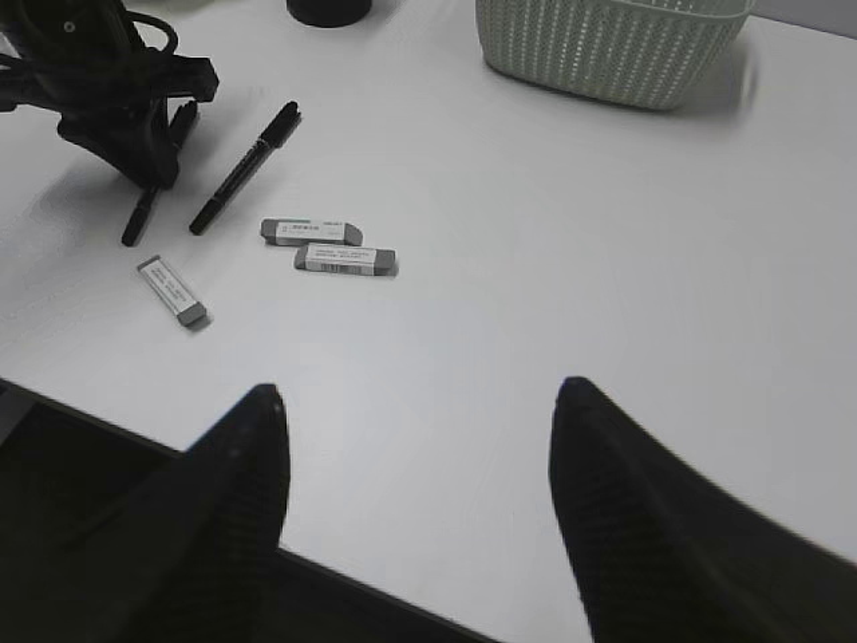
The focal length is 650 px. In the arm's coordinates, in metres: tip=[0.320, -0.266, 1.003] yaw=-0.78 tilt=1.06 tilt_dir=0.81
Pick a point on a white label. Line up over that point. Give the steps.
White label: at (158, 275)
Going straight down, the gripper lands at: (432, 640)
Error right in the image ~ -0.159 m
Error up in the image ~ 0.195 m
Image right, in the arm's axes = (cos(yaw), sin(yaw)) = (cos(-0.78), sin(-0.78)) = (0.711, -0.703)
Image up, in the arm's axes = (-sin(yaw), cos(yaw)) = (0.703, 0.711)
Move = error right * image right + error up * image up = -0.159 * (0.711, -0.703) + 0.195 * (0.703, 0.711) = (0.024, 0.250) m
Goal = tip + move = (0.320, -0.266) + (0.024, 0.250) = (0.344, -0.016) m
Length of the move = sqrt(0.024**2 + 0.250**2) = 0.251 m
Lined up before the move (within 0.02 m)? 0.251 >= 0.02, so no
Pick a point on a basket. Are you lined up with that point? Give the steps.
Basket: at (630, 52)
Going straight down, the gripper lands at: (432, 640)
Error right in the image ~ 0.149 m
Error up in the image ~ 0.368 m
Image right, in the arm's axes = (cos(yaw), sin(yaw)) = (cos(-0.78), sin(-0.78)) = (0.711, -0.703)
Image up, in the arm's axes = (-sin(yaw), cos(yaw)) = (0.703, 0.711)
Move = error right * image right + error up * image up = 0.149 * (0.711, -0.703) + 0.368 * (0.703, 0.711) = (0.365, 0.157) m
Goal = tip + move = (0.320, -0.266) + (0.365, 0.157) = (0.685, -0.109) m
Length of the move = sqrt(0.365**2 + 0.157**2) = 0.397 m
Lined up (within 0.02 m)? 0.397 >= 0.02, so no
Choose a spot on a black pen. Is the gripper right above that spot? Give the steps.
Black pen: at (272, 139)
Going straight down, the gripper lands at: (432, 640)
Error right in the image ~ -0.108 m
Error up in the image ~ 0.319 m
Image right, in the arm's axes = (cos(yaw), sin(yaw)) = (cos(-0.78), sin(-0.78)) = (0.711, -0.703)
Image up, in the arm's axes = (-sin(yaw), cos(yaw)) = (0.703, 0.711)
Move = error right * image right + error up * image up = -0.108 * (0.711, -0.703) + 0.319 * (0.703, 0.711) = (0.147, 0.303) m
Goal = tip + move = (0.320, -0.266) + (0.147, 0.303) = (0.467, 0.037) m
Length of the move = sqrt(0.147**2 + 0.303**2) = 0.337 m
Lined up (within 0.02 m)? 0.337 >= 0.02, so no
